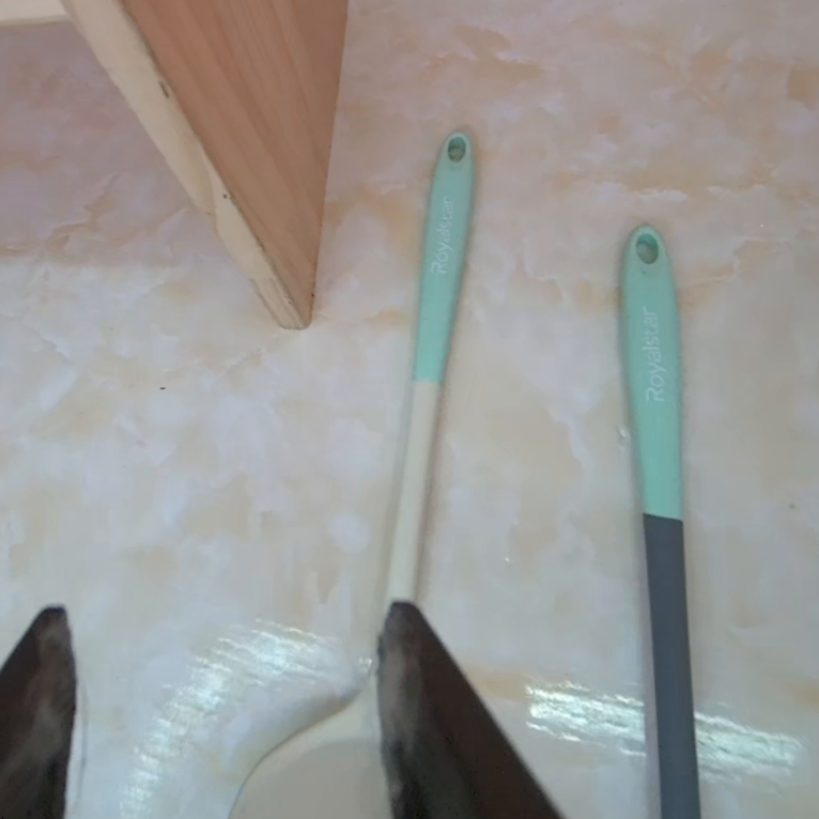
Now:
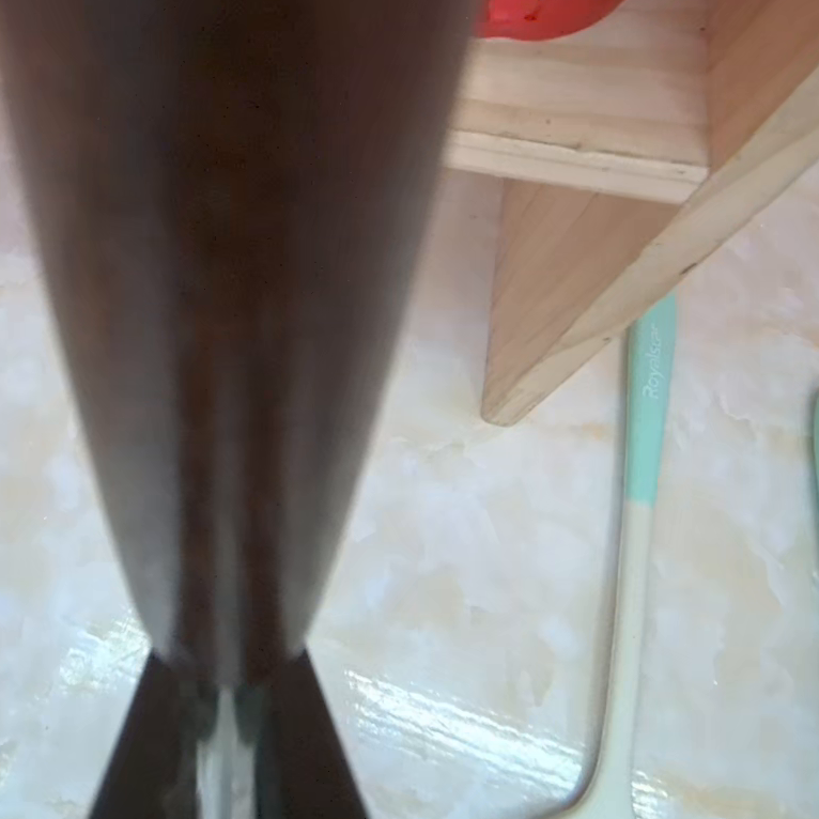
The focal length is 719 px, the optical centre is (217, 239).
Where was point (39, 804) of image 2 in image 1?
out of view
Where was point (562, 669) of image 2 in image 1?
[348, 564]
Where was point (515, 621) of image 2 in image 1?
[303, 522]
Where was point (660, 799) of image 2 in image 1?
hidden
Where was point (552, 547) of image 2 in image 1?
[342, 443]
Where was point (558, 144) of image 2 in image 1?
out of view
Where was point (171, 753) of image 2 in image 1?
on the gripper
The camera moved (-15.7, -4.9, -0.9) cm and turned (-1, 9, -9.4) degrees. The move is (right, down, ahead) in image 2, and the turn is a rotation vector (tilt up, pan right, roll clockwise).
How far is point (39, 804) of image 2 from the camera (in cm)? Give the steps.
Match in image 1: out of view, so can't triangulate
Depth ≈ 29.5 cm
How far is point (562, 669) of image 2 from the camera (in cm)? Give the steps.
Match in image 1: (348, 564)
Lens distortion: small, but non-square pixels can throw off triangulation
Depth ≈ 30.0 cm
